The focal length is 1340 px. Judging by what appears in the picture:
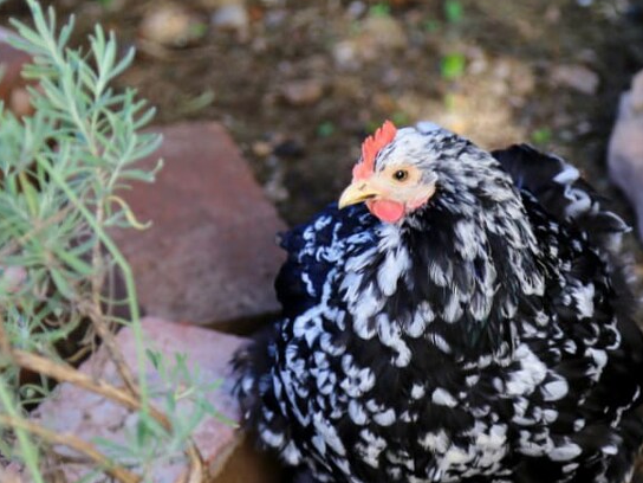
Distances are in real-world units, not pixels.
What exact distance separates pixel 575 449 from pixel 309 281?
2.01 ft

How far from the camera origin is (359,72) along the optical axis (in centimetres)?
396

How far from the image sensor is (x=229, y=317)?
3252 millimetres

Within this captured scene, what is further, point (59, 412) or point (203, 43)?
point (203, 43)

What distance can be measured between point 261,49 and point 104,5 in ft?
1.79

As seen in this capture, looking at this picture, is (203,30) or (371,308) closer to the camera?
(371,308)

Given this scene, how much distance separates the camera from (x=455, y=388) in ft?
7.88

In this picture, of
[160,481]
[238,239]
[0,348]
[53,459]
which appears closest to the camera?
[0,348]

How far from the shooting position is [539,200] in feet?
9.54

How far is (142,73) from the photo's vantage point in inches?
160

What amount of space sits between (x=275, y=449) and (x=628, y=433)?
741 millimetres

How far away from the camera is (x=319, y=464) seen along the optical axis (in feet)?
8.98

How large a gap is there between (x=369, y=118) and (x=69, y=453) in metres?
1.41

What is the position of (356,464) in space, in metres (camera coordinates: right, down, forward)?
(0.07, 0.42, 2.57)

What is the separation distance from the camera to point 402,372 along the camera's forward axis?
241 cm

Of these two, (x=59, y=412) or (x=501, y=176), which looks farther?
(x=59, y=412)

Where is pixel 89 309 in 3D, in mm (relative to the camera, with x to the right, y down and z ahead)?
(-322, 94, 1901)

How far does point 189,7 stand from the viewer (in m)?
4.24

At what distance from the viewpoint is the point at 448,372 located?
7.83 feet

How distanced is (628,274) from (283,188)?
3.44 feet

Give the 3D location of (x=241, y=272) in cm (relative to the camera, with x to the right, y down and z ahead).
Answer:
(-20, 8, 334)

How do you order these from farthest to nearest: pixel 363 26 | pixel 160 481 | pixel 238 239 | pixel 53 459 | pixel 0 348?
1. pixel 363 26
2. pixel 238 239
3. pixel 160 481
4. pixel 53 459
5. pixel 0 348

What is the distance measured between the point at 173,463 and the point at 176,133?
49.4 inches
